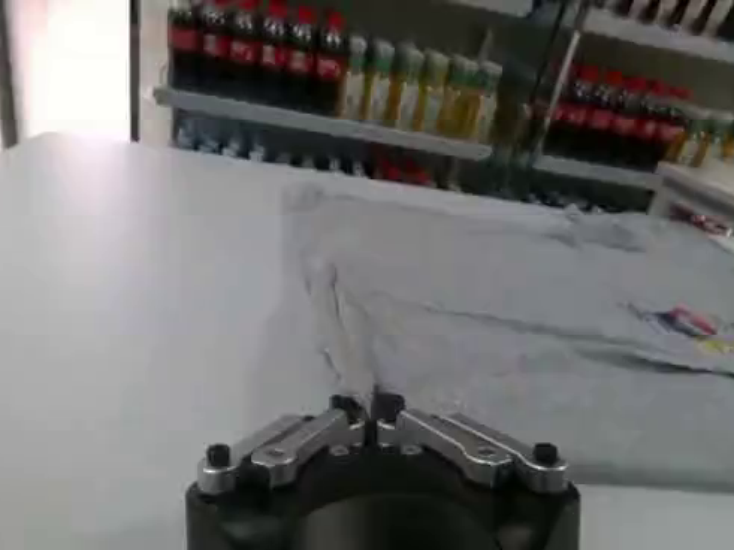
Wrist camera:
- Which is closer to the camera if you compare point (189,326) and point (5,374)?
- Point (5,374)
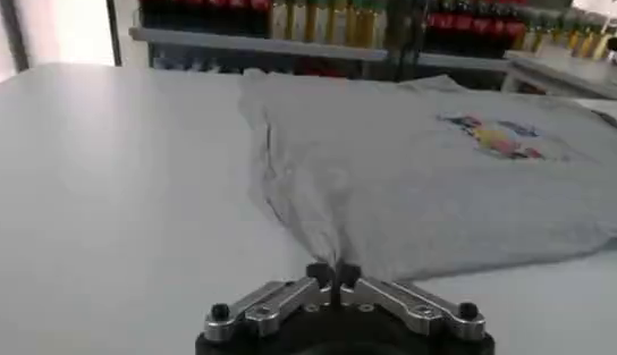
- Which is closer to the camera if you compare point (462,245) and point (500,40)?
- Point (462,245)
